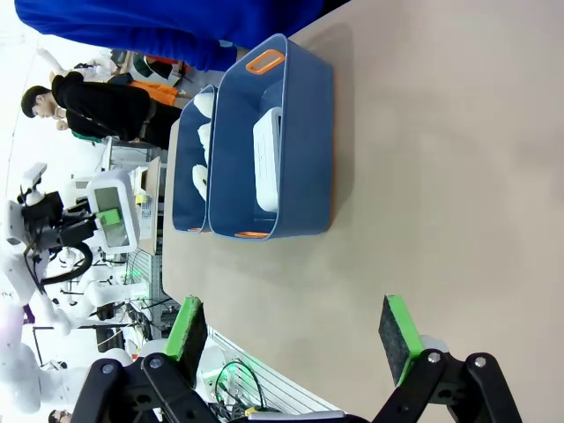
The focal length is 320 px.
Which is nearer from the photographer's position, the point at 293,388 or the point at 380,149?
the point at 380,149

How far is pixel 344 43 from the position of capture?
0.41 metres

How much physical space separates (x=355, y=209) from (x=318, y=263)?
0.10 m

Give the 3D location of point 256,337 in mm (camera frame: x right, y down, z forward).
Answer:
(-49, 220, 562)

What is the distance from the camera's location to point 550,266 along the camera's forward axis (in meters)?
0.20

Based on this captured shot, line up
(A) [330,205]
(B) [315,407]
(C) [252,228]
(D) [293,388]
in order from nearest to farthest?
1. (A) [330,205]
2. (C) [252,228]
3. (B) [315,407]
4. (D) [293,388]

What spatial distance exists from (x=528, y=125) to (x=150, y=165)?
2089 mm

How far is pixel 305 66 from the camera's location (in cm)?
38.2

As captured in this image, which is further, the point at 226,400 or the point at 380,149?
the point at 226,400

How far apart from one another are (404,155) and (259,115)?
1.025 ft

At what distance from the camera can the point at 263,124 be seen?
16.43 inches

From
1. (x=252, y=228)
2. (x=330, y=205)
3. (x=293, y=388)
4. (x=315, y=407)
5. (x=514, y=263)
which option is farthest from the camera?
(x=293, y=388)

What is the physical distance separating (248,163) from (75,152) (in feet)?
16.22

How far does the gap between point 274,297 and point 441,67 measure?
419 millimetres

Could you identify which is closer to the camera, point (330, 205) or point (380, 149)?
point (380, 149)

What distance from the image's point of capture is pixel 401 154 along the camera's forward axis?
0.34 m

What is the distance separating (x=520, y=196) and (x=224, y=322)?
24.04 inches

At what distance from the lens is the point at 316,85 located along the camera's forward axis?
1.304 ft

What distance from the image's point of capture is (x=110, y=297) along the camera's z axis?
1785 mm

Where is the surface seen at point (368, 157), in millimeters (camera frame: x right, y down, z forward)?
(105, -74, 376)

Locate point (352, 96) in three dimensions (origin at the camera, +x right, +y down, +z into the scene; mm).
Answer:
(93, -161, 398)

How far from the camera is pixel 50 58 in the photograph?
6.492ft

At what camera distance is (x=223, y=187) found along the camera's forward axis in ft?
1.73
